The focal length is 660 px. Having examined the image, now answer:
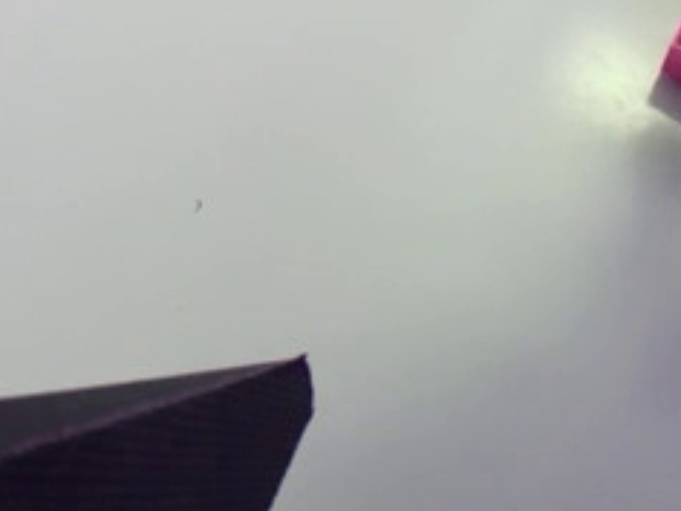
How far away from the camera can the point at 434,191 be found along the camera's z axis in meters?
0.242

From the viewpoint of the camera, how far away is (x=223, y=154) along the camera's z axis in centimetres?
26.5

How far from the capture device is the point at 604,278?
0.720ft

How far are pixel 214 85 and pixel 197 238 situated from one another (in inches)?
2.69

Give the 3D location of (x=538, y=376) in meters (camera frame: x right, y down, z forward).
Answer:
(0.066, 0.042, 0.215)

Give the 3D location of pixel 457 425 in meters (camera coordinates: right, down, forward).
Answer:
(0.038, 0.058, 0.217)

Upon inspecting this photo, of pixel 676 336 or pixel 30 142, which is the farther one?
pixel 30 142

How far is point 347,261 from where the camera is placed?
241 millimetres

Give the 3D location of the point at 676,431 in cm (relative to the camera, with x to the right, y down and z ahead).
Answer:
(11.2, 6.3, 19.9)

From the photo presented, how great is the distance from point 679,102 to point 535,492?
0.529 ft

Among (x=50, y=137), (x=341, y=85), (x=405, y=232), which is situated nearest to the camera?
(x=405, y=232)

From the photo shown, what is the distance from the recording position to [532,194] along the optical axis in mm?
234

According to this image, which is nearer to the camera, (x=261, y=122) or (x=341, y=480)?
(x=341, y=480)

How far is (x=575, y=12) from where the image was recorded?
251 mm

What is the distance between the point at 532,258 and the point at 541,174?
0.033 metres

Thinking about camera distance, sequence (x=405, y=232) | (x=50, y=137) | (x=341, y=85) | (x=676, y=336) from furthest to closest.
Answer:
(x=50, y=137), (x=341, y=85), (x=405, y=232), (x=676, y=336)

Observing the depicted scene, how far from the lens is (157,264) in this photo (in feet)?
0.846

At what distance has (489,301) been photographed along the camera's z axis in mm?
226

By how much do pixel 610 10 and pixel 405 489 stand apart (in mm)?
210

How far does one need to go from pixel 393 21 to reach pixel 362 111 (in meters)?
0.045

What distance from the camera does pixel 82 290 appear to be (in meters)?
0.262

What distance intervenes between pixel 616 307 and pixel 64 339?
0.716 ft
